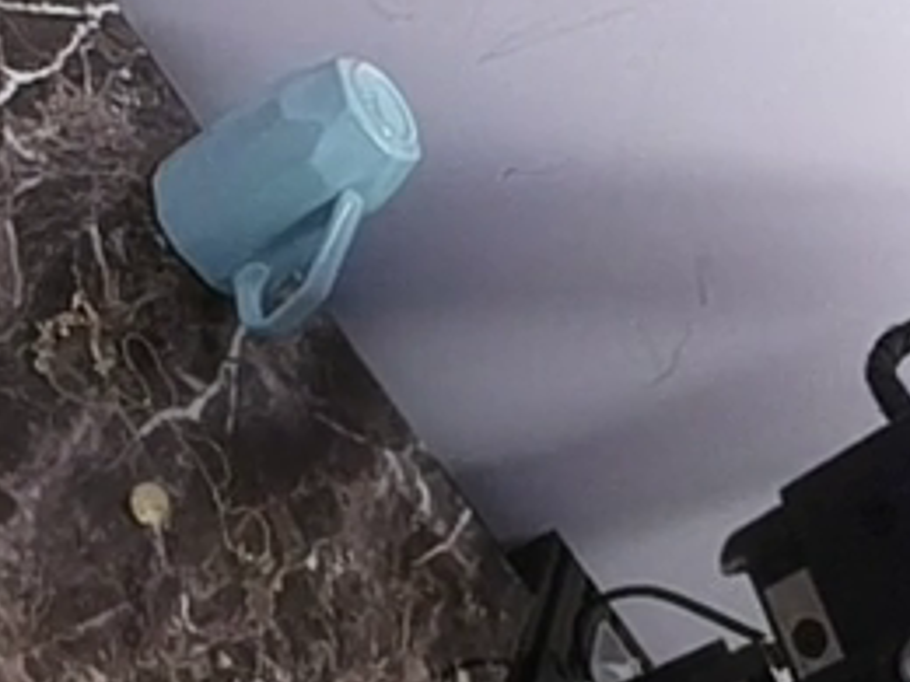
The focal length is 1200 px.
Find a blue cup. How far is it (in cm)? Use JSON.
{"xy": [288, 176], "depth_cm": 50.5}
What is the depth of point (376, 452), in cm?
61.1
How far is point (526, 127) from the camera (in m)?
0.650
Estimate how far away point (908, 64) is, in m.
0.608
